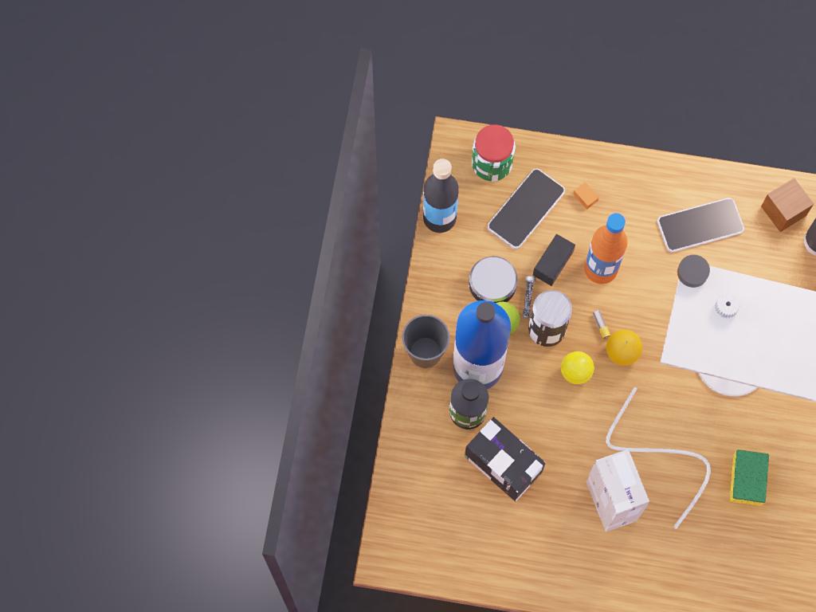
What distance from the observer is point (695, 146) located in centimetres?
406.3

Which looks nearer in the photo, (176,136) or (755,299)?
(755,299)

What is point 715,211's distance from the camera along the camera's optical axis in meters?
3.06

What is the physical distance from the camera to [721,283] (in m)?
2.83

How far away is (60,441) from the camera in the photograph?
383.6 centimetres

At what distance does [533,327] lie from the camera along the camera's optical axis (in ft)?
9.62

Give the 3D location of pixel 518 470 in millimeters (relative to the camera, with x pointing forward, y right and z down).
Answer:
(2842, 184, 274)

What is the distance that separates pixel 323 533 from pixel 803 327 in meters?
1.20

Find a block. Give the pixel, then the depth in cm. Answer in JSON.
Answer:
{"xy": [586, 195], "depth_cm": 305.8}

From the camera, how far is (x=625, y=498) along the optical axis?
8.996 ft

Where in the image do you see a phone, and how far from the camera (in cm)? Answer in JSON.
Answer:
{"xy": [526, 209], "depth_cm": 306.1}

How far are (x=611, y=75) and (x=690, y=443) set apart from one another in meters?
1.43

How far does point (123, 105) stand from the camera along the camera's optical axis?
4.09m

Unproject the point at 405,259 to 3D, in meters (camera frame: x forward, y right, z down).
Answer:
(3.972, -0.006, -0.108)

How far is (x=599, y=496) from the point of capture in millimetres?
2831

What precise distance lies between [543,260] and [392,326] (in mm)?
971

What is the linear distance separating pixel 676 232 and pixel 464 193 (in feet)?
1.26

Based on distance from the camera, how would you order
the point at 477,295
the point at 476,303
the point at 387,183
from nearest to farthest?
the point at 476,303
the point at 477,295
the point at 387,183

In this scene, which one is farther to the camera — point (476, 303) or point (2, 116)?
point (2, 116)
